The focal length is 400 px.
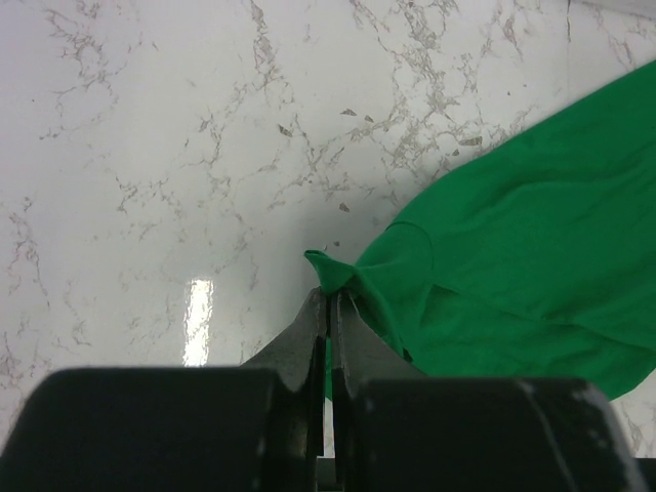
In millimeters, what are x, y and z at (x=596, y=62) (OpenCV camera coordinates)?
(290, -205, 438)

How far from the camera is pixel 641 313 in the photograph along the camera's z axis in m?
0.40

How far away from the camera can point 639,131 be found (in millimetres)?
430

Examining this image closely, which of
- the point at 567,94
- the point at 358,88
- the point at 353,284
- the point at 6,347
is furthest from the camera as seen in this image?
the point at 567,94

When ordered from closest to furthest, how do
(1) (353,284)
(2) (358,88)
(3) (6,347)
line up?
(1) (353,284) < (3) (6,347) < (2) (358,88)

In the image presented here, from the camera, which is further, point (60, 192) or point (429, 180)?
point (429, 180)

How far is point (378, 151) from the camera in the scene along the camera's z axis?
0.38m

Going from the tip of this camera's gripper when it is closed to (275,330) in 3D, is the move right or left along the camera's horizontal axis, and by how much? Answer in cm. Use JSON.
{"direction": "left", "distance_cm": 4.8}

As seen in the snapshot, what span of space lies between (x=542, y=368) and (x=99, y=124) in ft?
1.47

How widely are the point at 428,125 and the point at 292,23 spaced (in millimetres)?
162

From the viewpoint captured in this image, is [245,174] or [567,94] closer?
[245,174]

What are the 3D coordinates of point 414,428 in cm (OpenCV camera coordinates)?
(0.6, 1.4, 3.1)

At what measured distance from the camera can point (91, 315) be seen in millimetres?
316

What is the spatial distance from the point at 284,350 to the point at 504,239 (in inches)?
13.35

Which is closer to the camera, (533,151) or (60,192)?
(60,192)

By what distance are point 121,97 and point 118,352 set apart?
8.38 inches

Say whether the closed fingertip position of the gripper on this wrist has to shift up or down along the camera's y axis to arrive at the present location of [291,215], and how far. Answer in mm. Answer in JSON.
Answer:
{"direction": "up", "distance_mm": 47}

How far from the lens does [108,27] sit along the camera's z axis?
0.34 meters

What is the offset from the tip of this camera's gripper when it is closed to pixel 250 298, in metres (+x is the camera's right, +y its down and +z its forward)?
(-0.069, 0.025, 0.191)

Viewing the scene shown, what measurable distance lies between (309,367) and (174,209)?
0.967 ft

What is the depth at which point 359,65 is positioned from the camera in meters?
0.39

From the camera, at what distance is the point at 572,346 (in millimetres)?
376

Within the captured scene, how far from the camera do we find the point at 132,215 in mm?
331

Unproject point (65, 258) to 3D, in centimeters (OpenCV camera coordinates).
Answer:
(-21.5, 0.9, 31.8)

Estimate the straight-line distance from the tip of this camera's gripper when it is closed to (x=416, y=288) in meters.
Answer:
0.21

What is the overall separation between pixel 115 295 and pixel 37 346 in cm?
6.7

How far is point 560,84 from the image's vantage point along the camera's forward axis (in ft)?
1.40
